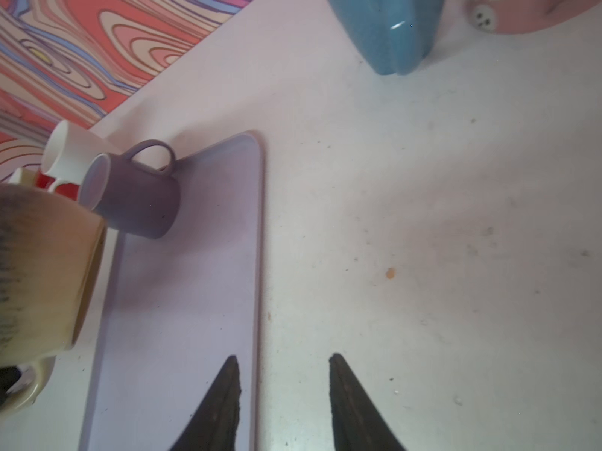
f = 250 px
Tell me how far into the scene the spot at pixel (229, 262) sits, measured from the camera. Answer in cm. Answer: 26.0 centimeters
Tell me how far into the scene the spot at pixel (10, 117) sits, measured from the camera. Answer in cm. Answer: 57.5 centimeters
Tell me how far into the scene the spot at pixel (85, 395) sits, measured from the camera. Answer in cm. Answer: 32.9 centimeters
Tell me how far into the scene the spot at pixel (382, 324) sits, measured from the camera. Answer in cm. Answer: 18.4 centimeters
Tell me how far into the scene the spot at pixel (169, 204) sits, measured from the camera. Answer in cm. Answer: 31.3 centimeters
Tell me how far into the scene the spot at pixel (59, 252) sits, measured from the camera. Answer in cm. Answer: 14.4 centimeters
